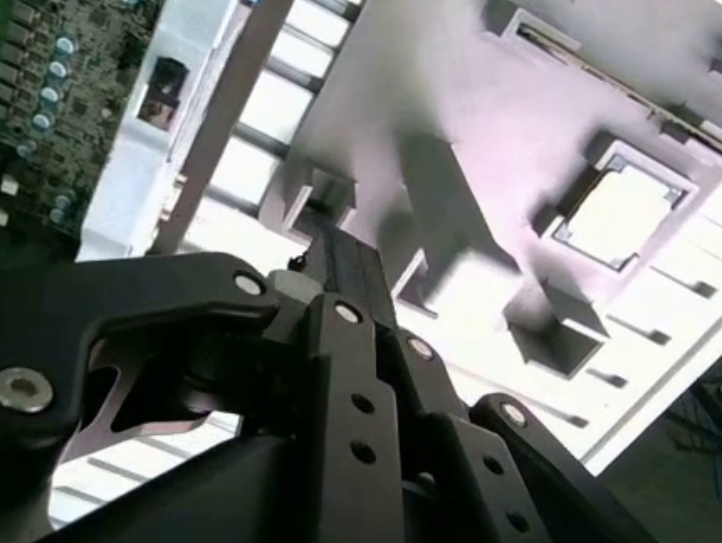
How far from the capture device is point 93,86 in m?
0.33

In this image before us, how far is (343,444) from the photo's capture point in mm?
84

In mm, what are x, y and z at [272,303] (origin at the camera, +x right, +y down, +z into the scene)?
(-16, 6, 116)

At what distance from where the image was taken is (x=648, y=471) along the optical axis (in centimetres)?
163.3

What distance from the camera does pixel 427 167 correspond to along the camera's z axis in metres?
0.35

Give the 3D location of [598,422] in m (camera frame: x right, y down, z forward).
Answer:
(0.164, 0.105, 0.474)

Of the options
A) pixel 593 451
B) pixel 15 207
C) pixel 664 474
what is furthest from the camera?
pixel 664 474

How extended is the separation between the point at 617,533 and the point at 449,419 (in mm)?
30

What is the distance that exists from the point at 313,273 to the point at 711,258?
1.135ft

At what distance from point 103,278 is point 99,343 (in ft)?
0.04

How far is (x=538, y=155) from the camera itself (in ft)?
1.22

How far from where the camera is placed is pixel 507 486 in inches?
3.69

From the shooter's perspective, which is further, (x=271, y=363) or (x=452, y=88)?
(x=452, y=88)

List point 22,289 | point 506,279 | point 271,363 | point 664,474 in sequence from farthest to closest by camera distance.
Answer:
point 664,474
point 506,279
point 271,363
point 22,289

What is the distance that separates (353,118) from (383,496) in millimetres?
299

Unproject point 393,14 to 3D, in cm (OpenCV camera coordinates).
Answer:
(1.5, -12.5, 33.4)

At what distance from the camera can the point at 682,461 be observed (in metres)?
1.62

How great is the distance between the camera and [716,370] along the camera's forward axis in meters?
1.42

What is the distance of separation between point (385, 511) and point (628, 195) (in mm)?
331

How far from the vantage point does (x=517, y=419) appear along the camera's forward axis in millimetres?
124

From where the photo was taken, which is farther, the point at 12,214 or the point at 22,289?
the point at 12,214

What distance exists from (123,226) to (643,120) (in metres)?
0.28

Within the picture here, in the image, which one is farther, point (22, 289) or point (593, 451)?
point (593, 451)
